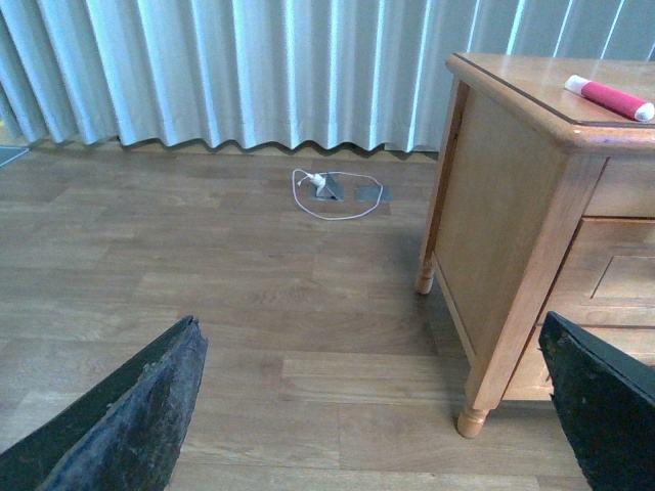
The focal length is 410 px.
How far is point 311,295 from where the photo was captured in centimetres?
96.5

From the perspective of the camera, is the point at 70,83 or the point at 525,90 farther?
the point at 70,83

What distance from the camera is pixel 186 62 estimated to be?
4.978 feet

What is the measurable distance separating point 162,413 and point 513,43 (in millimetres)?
1713

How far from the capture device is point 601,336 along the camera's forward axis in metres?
0.51

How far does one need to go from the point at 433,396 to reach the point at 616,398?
0.71m

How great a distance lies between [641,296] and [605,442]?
517mm

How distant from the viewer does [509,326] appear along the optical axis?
1.642ft

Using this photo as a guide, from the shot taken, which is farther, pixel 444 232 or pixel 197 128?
pixel 197 128

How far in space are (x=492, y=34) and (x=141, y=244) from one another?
1373 millimetres

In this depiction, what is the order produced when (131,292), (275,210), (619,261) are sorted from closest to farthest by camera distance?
(619,261) < (131,292) < (275,210)

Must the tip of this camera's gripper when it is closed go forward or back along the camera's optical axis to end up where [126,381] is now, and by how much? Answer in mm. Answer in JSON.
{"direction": "back", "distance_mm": 27}

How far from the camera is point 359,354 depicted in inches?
32.09

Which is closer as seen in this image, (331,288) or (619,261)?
(619,261)

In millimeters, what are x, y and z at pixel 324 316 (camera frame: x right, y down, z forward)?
(-6, 145, 906)

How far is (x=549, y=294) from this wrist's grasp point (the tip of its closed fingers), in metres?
0.45

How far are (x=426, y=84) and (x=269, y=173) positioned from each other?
0.70m

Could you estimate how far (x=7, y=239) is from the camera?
1.12 metres

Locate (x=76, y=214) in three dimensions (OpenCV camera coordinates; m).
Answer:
(-0.776, -0.114, 1.250)

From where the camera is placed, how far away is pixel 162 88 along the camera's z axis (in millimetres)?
1544

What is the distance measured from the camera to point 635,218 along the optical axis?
423 millimetres

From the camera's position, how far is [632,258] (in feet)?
1.48

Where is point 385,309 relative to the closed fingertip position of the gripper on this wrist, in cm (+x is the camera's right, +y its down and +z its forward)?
(12.1, 11.4, 82.9)

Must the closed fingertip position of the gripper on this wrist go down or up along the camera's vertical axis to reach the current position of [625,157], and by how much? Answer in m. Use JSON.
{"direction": "up", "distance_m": 0.105}

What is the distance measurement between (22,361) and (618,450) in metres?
0.96

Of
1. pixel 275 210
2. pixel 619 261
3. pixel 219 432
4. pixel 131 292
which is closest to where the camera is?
pixel 619 261

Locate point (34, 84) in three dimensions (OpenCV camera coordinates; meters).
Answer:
(-1.124, -0.640, 1.550)
